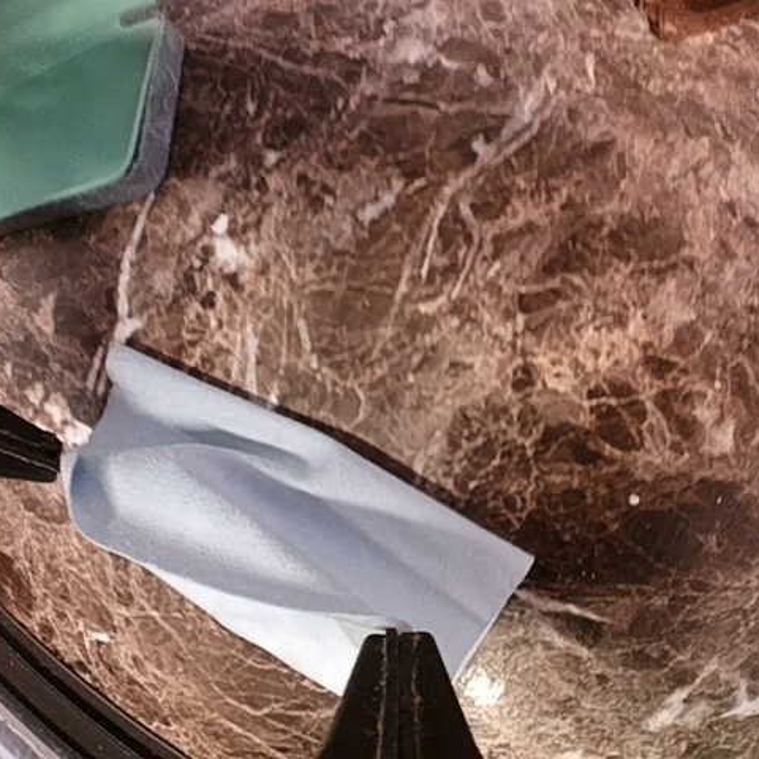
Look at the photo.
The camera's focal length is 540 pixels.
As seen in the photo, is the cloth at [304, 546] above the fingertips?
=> yes
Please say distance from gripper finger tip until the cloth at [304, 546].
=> ~2 inches
